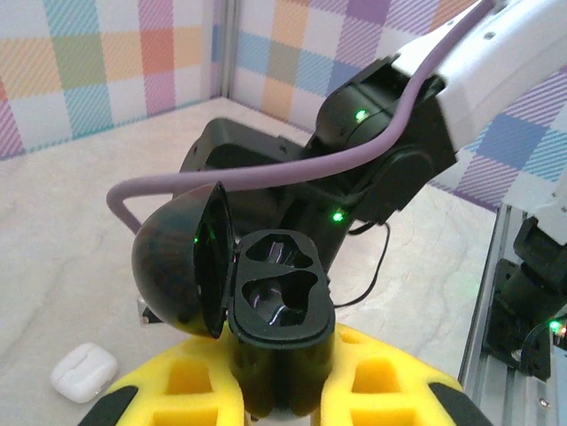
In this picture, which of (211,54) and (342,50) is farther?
(211,54)

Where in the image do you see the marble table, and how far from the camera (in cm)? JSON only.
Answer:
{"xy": [53, 266], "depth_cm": 40.4}

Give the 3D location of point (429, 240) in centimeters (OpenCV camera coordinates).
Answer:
(24.6, 4.4, 56.5)

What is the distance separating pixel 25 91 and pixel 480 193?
872 millimetres

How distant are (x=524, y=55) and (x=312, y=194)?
0.141 metres

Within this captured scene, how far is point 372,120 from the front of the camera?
200mm

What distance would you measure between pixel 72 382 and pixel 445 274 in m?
0.471

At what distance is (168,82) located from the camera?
2.659 feet

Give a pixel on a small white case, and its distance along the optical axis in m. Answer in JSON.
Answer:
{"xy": [84, 371], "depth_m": 0.296}

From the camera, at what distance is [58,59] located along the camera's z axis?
1.927ft

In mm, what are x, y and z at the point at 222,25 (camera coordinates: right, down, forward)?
(-139, -470, 861)

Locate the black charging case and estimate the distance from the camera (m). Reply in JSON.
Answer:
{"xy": [282, 311], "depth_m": 0.073}

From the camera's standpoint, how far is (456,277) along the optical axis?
503 millimetres

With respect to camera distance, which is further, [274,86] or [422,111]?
[274,86]

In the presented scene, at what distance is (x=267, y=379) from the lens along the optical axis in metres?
0.060

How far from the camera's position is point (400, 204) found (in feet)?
0.703

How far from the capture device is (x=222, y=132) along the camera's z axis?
195 mm

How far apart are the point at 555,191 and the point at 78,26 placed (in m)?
0.738

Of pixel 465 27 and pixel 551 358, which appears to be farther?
pixel 551 358

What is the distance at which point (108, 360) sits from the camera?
0.311 m
